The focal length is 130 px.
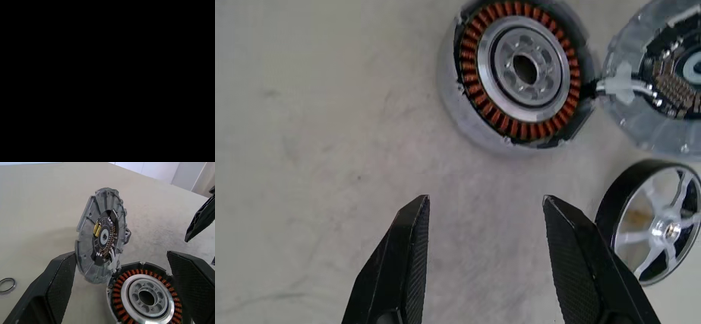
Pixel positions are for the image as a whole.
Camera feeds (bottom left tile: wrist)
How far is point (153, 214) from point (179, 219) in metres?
0.07

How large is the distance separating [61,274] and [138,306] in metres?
0.08

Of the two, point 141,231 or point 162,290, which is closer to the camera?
point 162,290

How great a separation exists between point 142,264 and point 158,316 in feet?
0.19

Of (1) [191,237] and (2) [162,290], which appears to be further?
(1) [191,237]

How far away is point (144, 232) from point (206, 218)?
0.335ft

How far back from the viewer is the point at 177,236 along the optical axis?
0.26 meters

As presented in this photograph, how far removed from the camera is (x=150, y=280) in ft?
0.45

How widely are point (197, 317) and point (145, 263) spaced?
89 millimetres

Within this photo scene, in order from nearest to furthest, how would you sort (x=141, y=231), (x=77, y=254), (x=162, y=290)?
(x=77, y=254)
(x=162, y=290)
(x=141, y=231)

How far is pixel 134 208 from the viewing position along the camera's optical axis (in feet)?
1.04

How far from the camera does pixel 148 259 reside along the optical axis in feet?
0.65

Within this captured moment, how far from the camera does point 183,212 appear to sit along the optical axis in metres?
0.35

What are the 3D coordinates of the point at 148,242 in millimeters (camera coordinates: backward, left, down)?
(-228, -73, -4)

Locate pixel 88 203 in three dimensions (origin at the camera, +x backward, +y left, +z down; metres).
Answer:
(-0.094, 0.013, -0.029)

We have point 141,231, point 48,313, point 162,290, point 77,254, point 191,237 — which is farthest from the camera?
point 141,231

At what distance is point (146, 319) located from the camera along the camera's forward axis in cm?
10.7

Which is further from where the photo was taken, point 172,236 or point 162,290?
point 172,236

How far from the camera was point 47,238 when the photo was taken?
0.643 feet

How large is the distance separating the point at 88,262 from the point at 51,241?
11.3cm

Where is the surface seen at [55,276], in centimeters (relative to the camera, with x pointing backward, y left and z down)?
(-6.4, 2.5, 1.5)

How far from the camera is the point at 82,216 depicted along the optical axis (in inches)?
3.62

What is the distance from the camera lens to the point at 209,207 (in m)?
0.16
